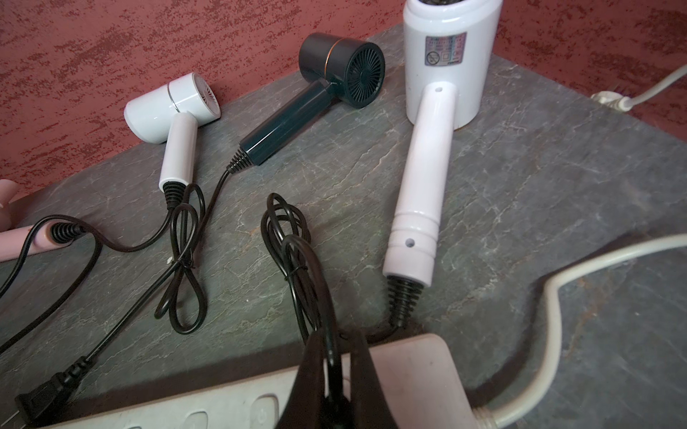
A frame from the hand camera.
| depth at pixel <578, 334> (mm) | 139 |
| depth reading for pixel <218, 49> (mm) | 395 |
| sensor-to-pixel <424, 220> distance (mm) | 156 |
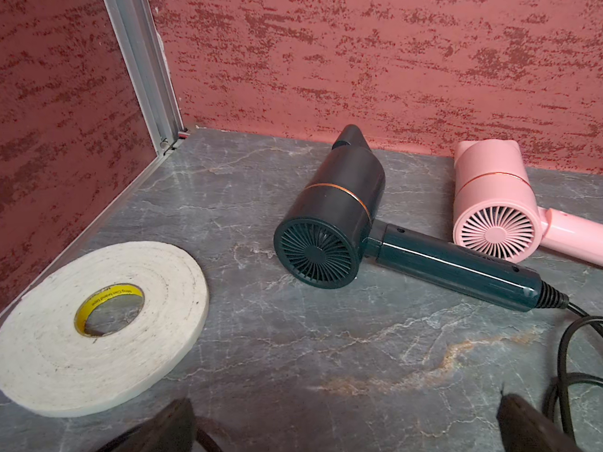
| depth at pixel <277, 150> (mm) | 406 |
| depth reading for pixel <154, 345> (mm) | 213 |
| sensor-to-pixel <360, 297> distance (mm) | 240 |
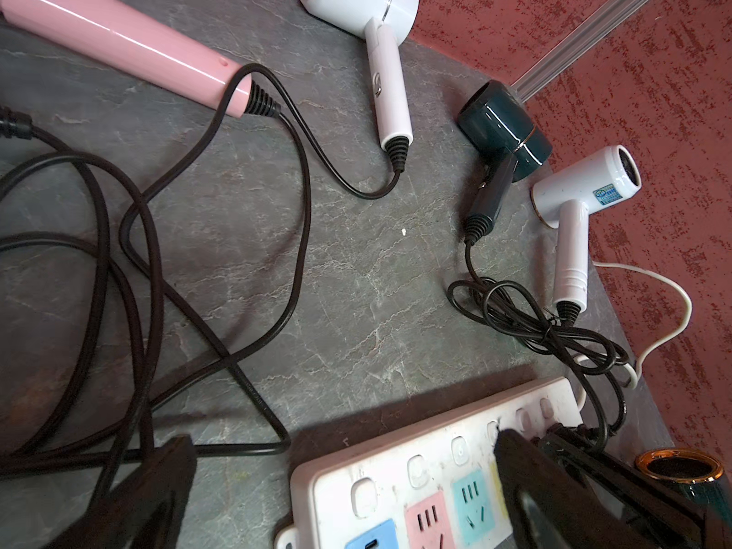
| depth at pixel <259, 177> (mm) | 227 |
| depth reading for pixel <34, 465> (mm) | 115 |
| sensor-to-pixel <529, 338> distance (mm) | 303 |
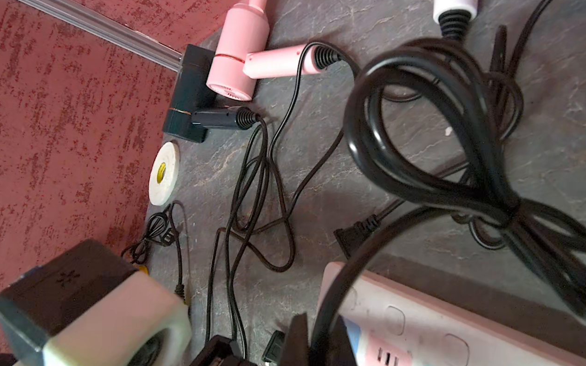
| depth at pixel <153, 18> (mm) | 687 |
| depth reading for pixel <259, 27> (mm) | 446 |
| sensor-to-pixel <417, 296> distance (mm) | 217 |
